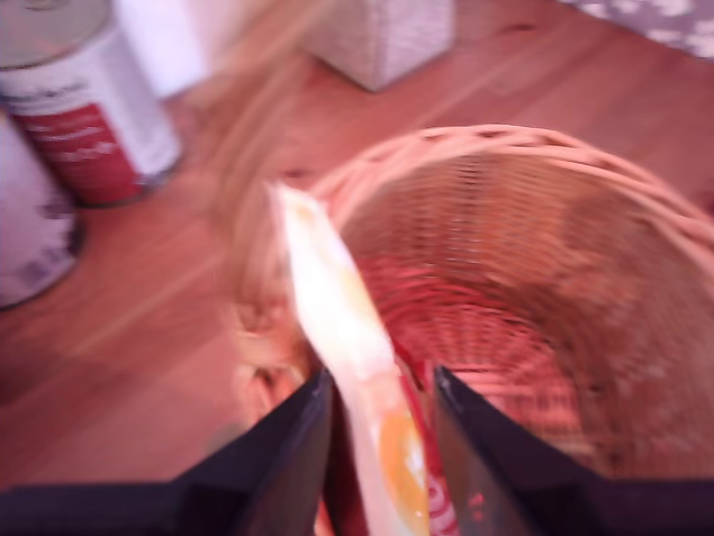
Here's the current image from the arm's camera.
distance camera to the spot at pixel (599, 97) (inches) = 16.5
the spot at pixel (561, 479) distance from the spot at pixel (599, 97) (inches) = 16.4
camera depth of the spot at pixel (160, 72) (inches) = 17.3
which nearer the spot at pixel (141, 190) vs the spot at pixel (259, 341) = spot at pixel (259, 341)
depth reading for the spot at pixel (561, 479) (inches) = 3.0
viewer distance to the spot at pixel (634, 220) (inches) = 8.1
depth of the spot at pixel (450, 423) (inches) = 4.2
